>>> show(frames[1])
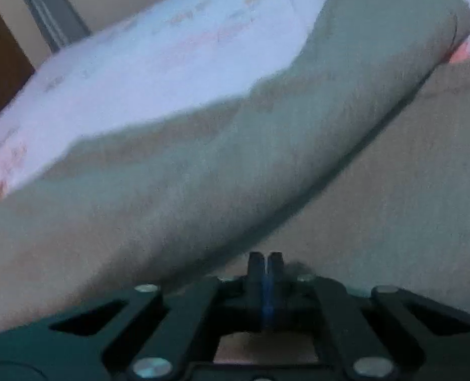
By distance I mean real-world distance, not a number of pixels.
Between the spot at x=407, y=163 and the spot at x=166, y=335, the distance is 147 millimetres.
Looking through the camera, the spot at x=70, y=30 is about 1565 millimetres away.
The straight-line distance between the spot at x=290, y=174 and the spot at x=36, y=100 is 887 millimetres.
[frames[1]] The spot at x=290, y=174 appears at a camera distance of 182 millimetres.
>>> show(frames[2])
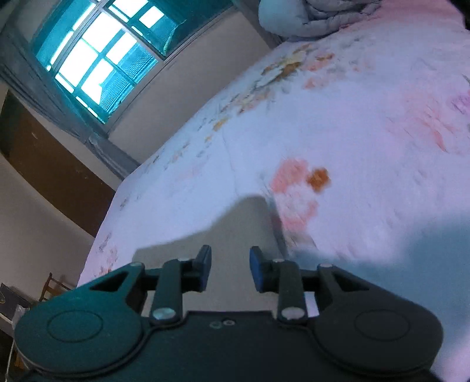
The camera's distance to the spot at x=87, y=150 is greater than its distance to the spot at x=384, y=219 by 1495 millimetres.
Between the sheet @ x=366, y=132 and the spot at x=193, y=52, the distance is 1603 millimetres.
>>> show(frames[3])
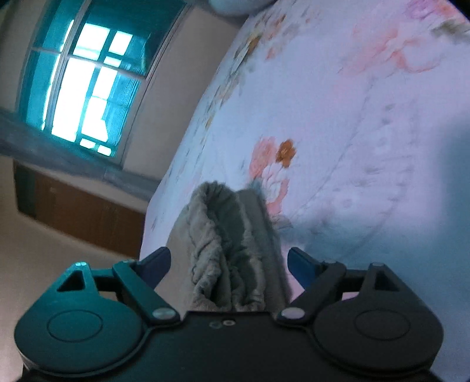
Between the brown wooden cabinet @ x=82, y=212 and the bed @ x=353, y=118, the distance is 2574 millimetres.
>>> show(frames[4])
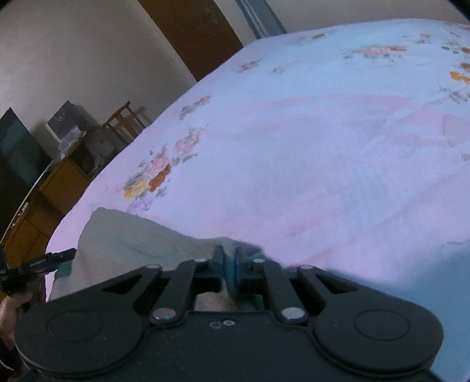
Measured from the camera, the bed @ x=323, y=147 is 184 millimetres away.
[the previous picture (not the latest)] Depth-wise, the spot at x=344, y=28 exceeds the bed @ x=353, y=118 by 27 millimetres.
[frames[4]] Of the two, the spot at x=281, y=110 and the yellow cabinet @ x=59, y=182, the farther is the yellow cabinet @ x=59, y=182.
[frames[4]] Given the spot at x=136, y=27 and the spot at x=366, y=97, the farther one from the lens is the spot at x=136, y=27.
